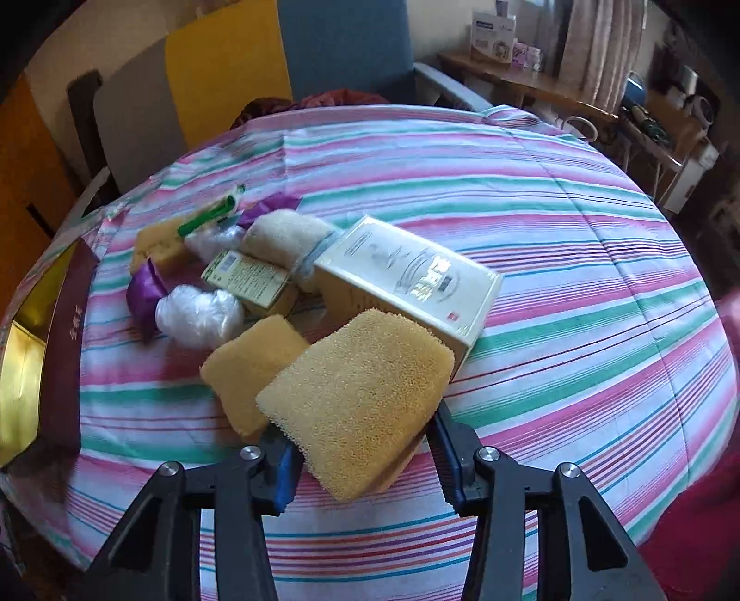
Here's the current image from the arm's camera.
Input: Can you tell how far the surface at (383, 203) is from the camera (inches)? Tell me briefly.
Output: 10.0 in.
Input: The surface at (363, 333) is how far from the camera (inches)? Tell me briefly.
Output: Close to 3.8 in.
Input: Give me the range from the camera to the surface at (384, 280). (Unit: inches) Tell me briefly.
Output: Looks like 5.8 in.
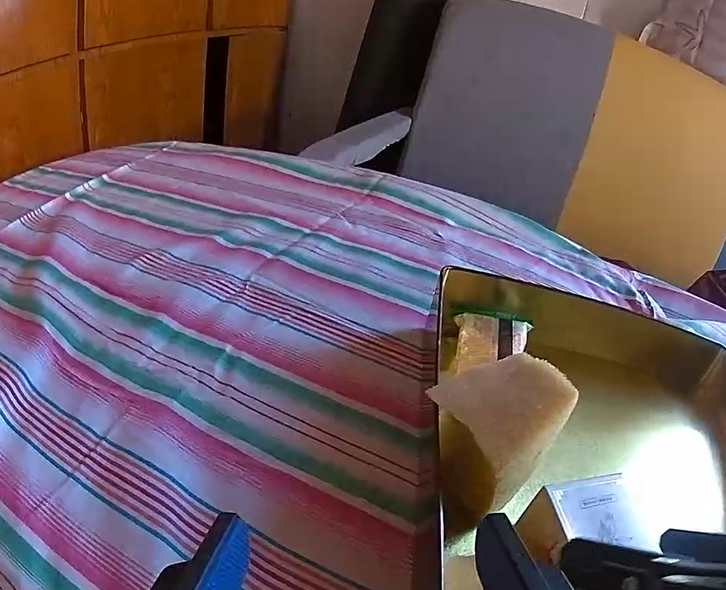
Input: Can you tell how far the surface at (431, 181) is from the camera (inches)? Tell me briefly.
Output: 41.5 in.
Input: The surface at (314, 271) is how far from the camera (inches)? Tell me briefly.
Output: Close to 15.8 in.
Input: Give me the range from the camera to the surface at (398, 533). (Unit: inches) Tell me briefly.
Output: Looks like 8.3 in.
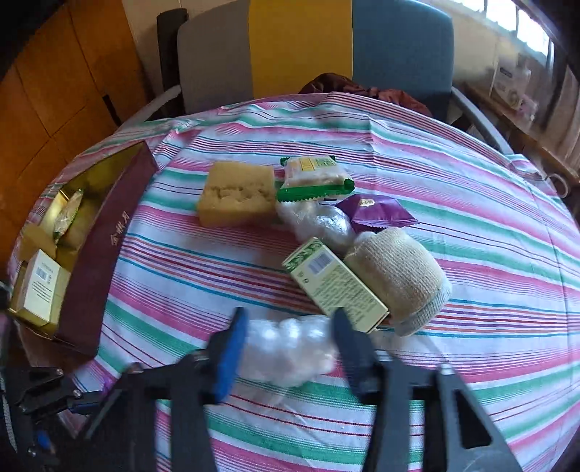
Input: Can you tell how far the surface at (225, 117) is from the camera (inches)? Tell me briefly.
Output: 12.3 in.
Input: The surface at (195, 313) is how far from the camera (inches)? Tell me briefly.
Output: Close to 6.5 in.
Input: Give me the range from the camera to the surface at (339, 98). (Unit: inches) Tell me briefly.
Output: Looks like 12.0 in.
